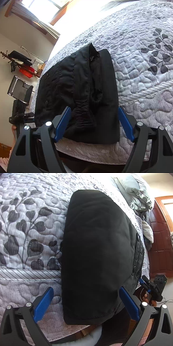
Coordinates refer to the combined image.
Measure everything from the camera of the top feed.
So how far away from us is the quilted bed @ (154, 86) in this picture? approximately 12 centimeters
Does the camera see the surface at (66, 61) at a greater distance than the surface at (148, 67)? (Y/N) Y
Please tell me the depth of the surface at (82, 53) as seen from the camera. approximately 16 centimeters
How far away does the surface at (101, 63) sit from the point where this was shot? approximately 17 centimeters
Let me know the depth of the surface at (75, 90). approximately 15 centimeters
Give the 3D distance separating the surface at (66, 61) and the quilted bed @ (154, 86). approximately 19 centimeters
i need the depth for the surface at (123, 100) approximately 15 centimeters
